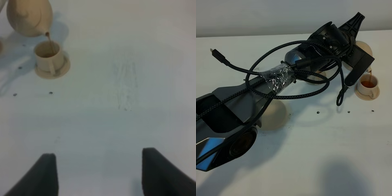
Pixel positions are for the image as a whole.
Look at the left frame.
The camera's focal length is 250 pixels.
the pouring teapot at (30, 16) range from camera: 0.371m.
camera-to-point at (72, 189) distance: 0.321m.
camera-to-point at (99, 40) distance: 0.507m.
the point at (96, 135) camera depth: 0.371m.
the point at (148, 187) depth estimate: 0.107m.
estimated depth of the point at (81, 122): 0.384m.
